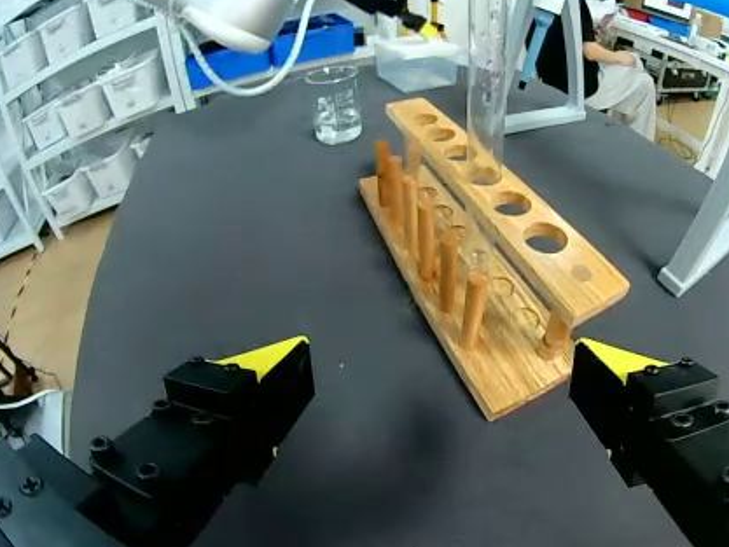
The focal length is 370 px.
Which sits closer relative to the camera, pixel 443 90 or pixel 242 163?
pixel 242 163

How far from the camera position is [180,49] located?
1.368 meters

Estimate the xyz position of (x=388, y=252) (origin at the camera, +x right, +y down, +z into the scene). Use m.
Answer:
(0.019, -0.017, 0.292)

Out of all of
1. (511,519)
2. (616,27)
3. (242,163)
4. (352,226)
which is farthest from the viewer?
(616,27)

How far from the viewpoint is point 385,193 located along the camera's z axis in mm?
293

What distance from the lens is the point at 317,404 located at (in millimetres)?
214

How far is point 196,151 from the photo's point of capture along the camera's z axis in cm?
48.2

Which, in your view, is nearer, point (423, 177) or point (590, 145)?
point (423, 177)

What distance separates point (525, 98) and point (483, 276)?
44.5 cm

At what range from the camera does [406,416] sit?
7.86 inches

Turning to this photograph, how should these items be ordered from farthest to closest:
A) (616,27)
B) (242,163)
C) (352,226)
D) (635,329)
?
(616,27) → (242,163) → (352,226) → (635,329)

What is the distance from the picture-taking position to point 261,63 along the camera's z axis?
1.494m

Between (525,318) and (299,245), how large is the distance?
7.48 inches

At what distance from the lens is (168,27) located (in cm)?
126.5

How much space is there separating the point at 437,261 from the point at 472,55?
136mm

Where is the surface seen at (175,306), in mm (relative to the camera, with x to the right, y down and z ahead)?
(-160, 33, 282)

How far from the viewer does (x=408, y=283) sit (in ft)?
0.871

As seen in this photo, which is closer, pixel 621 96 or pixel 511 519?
pixel 511 519

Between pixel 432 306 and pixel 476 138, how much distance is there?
0.108 meters

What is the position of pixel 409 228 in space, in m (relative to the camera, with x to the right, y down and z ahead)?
(0.032, -0.032, 0.257)

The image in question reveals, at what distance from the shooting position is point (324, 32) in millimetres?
1455

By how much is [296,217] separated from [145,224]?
0.195 m

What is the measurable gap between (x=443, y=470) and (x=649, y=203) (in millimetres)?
313
